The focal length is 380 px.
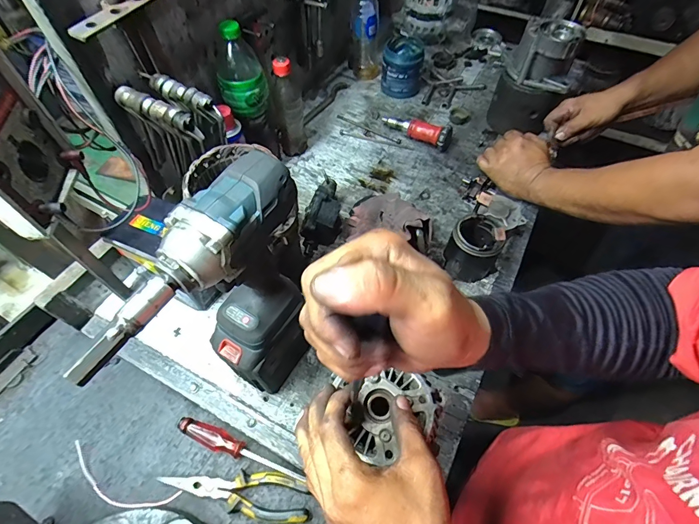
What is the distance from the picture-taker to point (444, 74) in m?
0.971

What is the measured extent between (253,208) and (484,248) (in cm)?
38.6

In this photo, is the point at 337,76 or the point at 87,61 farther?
the point at 337,76

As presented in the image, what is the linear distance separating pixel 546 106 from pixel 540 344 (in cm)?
66.9

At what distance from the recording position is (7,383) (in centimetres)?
57.4

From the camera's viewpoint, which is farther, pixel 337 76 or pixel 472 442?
pixel 337 76

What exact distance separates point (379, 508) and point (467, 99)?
90.7 cm

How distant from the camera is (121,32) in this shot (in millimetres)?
458

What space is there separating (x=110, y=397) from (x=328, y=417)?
446mm

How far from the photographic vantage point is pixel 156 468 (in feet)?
1.699

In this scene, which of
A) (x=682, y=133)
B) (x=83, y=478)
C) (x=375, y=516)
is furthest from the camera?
(x=682, y=133)

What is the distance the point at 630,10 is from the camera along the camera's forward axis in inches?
52.19

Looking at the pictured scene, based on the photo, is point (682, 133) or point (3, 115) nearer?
point (3, 115)

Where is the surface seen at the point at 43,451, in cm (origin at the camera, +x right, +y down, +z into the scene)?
(-43.4, 26.8, 53.1)

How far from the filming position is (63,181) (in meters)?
0.423

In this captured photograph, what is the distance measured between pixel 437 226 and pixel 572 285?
41.3 cm

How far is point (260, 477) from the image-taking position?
48.9cm

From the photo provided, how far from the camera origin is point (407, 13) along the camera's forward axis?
0.985m

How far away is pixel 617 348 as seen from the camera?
27.7 cm

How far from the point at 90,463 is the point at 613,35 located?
1840 millimetres

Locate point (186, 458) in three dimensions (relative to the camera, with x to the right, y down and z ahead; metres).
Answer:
(-0.226, 0.274, 0.522)

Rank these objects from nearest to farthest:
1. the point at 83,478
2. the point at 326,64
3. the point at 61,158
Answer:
the point at 61,158 < the point at 83,478 < the point at 326,64

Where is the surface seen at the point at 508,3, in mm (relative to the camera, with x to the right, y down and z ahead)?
(703, -1143, 1660)
